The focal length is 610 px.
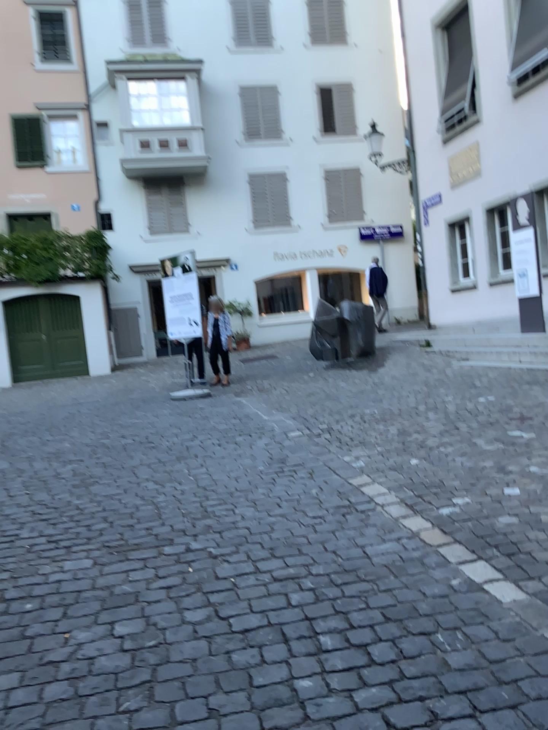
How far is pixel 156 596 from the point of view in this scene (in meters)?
2.70

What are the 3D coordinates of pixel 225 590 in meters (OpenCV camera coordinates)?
(-0.21, 1.04, 2.70)

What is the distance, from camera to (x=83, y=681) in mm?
2129

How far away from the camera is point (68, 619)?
2.56 meters

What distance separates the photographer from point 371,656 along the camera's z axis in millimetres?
2145

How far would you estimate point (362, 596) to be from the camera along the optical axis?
8.38 ft

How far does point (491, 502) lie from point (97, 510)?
2.44 metres

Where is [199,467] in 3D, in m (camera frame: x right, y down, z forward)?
(-0.58, 0.87, 4.78)

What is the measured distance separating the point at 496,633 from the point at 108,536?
217 centimetres

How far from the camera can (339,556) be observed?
2963 millimetres

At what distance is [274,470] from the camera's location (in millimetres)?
4547

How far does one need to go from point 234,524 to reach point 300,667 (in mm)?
1428

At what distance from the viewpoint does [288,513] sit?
3.62 metres

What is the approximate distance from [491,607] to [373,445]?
99.7 inches

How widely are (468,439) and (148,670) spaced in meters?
3.21

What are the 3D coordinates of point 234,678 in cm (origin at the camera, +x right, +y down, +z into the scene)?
(-13, 111, 208)

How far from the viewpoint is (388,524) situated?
10.8ft
